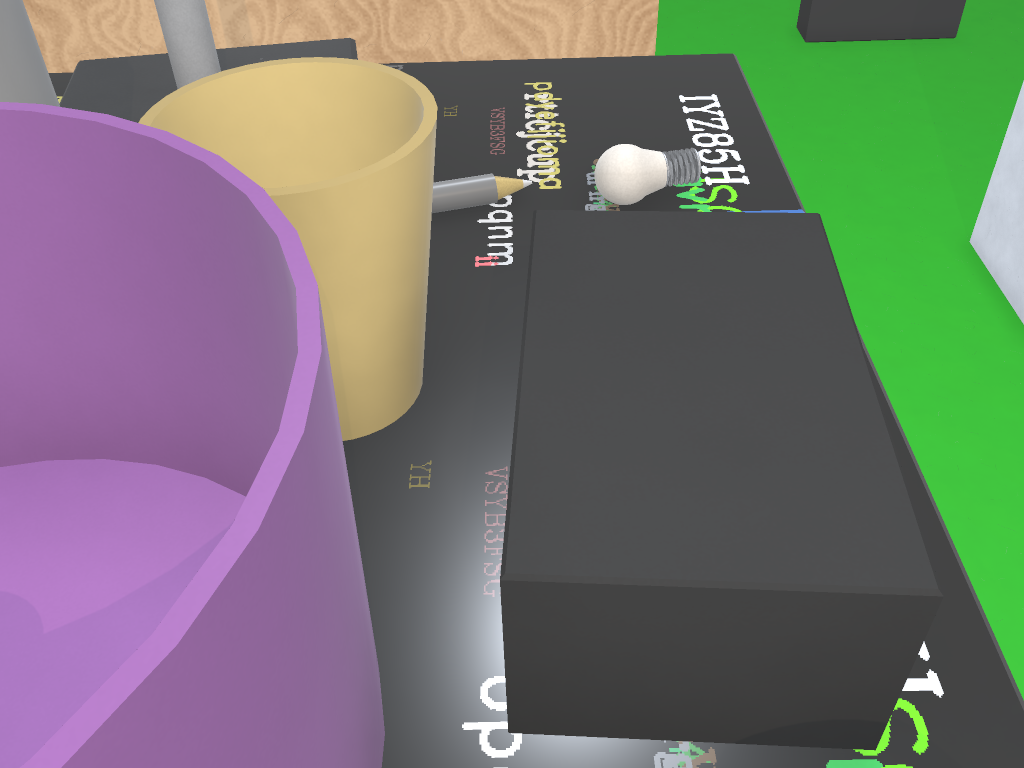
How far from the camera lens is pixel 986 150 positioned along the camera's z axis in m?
2.217

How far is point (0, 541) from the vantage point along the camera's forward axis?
220 millimetres

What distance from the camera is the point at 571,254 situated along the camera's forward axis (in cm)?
22.1

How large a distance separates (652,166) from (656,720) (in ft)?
0.636

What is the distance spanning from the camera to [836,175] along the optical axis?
2151 millimetres

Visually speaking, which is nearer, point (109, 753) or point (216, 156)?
point (109, 753)

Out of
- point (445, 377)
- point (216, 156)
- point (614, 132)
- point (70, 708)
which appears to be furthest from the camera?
point (614, 132)

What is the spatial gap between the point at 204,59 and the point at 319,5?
400 mm

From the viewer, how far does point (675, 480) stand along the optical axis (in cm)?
16.8

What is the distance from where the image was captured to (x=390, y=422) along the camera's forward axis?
251mm

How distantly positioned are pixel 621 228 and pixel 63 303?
0.125m

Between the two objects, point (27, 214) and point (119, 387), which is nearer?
point (27, 214)

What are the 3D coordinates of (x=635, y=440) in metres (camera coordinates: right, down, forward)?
(0.022, 0.010, 0.176)

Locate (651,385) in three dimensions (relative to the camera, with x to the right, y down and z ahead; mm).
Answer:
(27, 0, 187)

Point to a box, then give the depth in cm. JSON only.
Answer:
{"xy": [703, 491], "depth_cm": 16.6}

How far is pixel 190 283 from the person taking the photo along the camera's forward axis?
0.190m

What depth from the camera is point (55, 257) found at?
0.657ft

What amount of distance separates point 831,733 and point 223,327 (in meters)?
0.138
